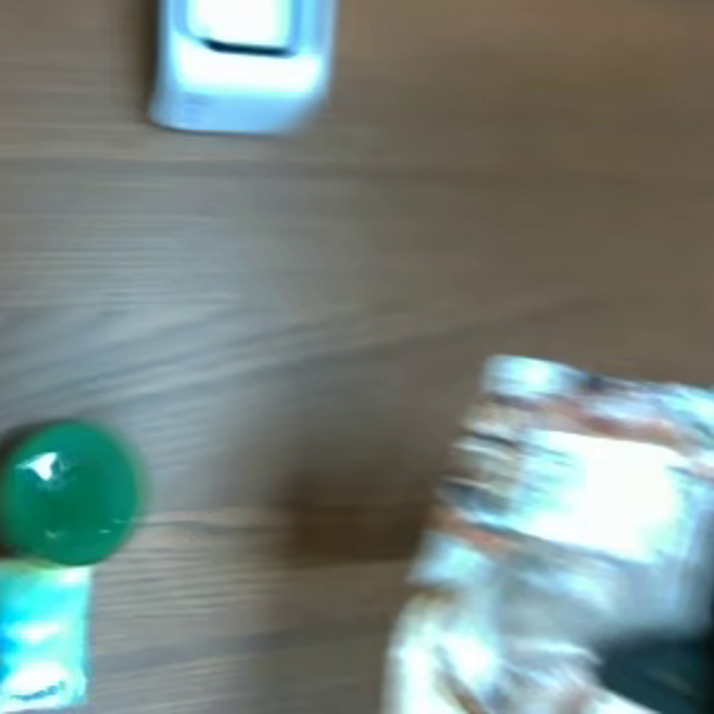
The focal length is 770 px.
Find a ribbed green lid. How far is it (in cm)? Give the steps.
Location: (67, 493)
Edge pixels: (67, 422), (67, 564)
Apparent span = 564 - 422 = 142 px
Physical span: about 6.3 cm
Depth = focal length * physical span / apparent span = 770 * 6.3 / 142 = 34.2 cm
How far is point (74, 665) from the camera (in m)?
0.387
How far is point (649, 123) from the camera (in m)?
0.605
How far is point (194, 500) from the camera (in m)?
0.448
